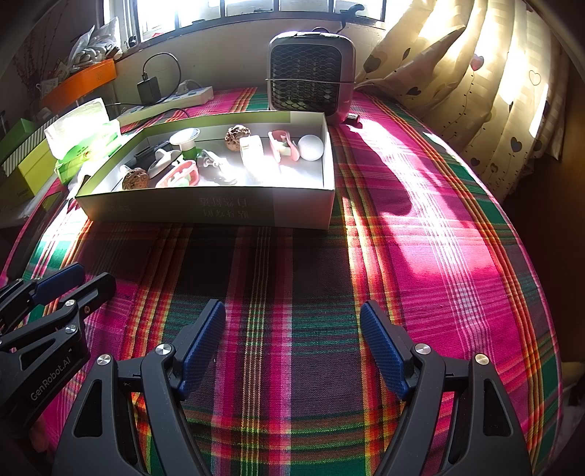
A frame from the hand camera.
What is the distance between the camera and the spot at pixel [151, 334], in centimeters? ~10.9 cm
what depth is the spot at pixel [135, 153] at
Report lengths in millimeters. ~223 mm
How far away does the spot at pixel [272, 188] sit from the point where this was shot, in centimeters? ~12.9 cm
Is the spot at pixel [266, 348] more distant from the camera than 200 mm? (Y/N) N
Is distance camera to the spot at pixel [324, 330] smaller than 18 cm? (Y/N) Y
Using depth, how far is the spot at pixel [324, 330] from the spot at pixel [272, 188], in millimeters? ~86 mm
